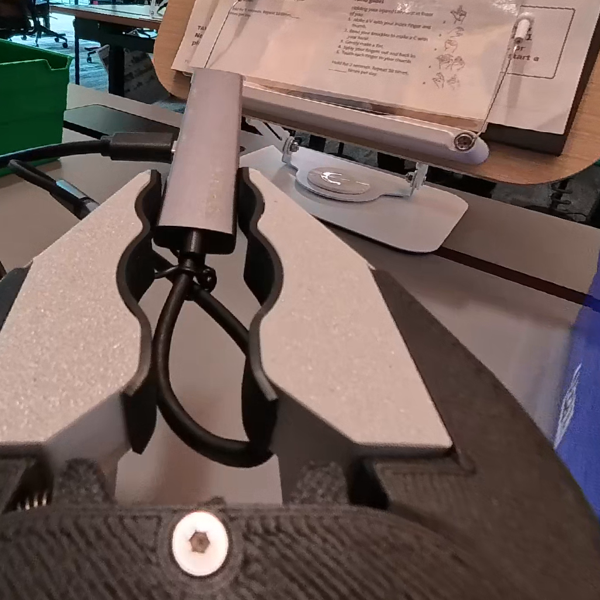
1. If I drew a straight line from pixel column 569, row 106 to pixel column 197, row 93, how long would it be?
a: 9.8 in
b: 20.1 in
c: 4.8 in
a
2. Camera-to-grey hub at column 202, row 154 range?
a: 11.9 in
b: 26.0 in
c: 5.4 in
c
3. Could you work out the distance between pixel column 337, row 388 and the grey hub at column 202, row 154?
a: 3.6 in
b: 6.5 in
a
4. Can you measure pixel column 279, row 196 to pixel column 48, row 234?
a: 21.7 in
b: 10.5 in
b
